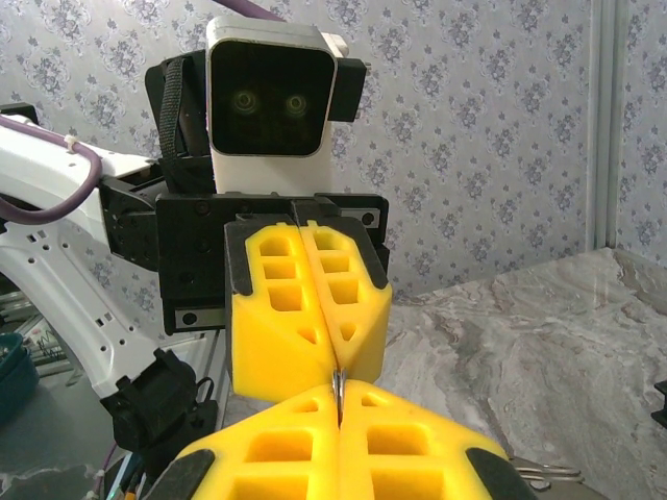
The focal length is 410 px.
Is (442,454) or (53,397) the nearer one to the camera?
(442,454)

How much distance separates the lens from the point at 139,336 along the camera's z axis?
43.1 cm

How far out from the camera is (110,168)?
0.301 metres

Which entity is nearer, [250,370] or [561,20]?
[250,370]

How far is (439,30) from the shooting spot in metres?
0.647

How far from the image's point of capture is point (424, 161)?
718mm

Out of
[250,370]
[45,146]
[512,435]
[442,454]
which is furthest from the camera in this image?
[512,435]

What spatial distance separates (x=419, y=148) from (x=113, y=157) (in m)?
0.519

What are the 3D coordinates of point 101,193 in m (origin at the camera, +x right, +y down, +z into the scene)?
(-0.159, -0.039, 0.275)

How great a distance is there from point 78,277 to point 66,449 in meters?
0.314

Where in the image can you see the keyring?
(335, 382)

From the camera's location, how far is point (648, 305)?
57.9cm

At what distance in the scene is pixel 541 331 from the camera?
0.578 m

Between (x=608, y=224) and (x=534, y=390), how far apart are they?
1.518 feet

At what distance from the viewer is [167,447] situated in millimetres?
440

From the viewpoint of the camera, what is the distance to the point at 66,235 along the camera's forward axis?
41.1cm

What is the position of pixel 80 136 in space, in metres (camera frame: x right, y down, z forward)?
(-0.403, -0.180, 0.639)

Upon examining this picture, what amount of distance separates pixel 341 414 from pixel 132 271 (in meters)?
0.736
